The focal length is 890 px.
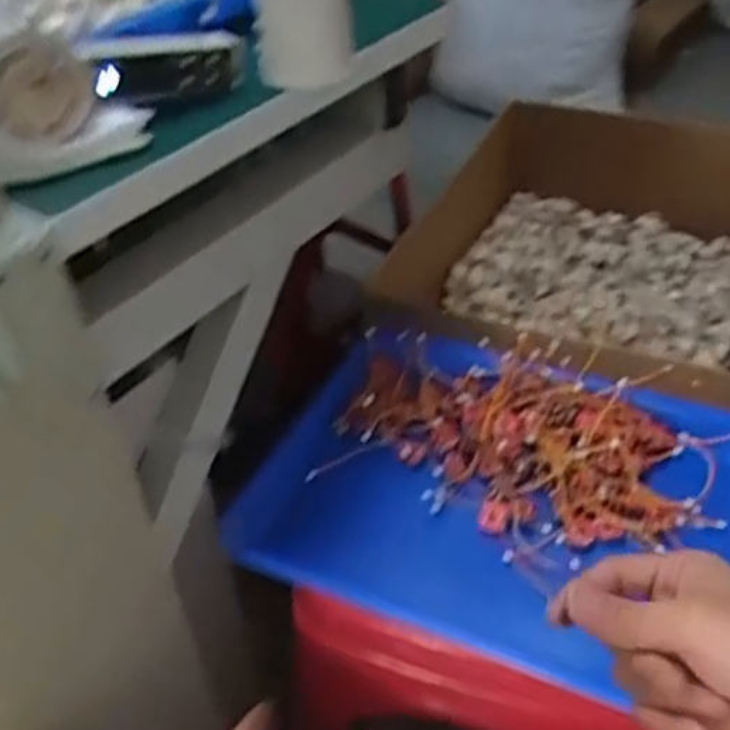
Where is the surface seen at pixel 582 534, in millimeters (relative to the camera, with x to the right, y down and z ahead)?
(148, 115, 600)

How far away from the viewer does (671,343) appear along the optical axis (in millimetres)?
1124

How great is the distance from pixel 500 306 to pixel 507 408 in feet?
1.844

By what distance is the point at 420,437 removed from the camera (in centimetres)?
67.2

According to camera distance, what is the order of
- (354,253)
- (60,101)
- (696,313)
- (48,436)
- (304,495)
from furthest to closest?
1. (354,253)
2. (696,313)
3. (304,495)
4. (48,436)
5. (60,101)

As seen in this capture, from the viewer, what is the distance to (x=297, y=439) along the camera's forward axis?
67.9cm

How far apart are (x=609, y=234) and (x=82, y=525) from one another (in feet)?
3.229

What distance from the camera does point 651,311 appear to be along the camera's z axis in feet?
3.826

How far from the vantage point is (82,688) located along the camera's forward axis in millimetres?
587

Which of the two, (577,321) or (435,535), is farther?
(577,321)

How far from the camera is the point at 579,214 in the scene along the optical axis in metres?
1.367

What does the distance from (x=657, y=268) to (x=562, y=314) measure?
194mm

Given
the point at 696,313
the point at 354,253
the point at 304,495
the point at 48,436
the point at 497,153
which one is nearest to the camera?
the point at 48,436

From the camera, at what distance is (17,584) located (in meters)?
0.576

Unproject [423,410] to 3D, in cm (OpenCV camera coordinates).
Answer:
(4.6, 3.6, 69.4)

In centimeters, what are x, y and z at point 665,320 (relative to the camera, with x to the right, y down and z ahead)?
(39.5, -5.9, 114.6)

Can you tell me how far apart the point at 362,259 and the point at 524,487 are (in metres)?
1.009

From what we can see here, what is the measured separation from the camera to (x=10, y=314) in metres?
0.416

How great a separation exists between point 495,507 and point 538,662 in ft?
0.427

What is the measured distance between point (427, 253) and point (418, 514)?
0.972 meters

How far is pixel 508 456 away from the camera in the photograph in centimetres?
64.4

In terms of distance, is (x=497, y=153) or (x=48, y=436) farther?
(x=497, y=153)

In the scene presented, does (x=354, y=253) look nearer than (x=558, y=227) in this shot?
No
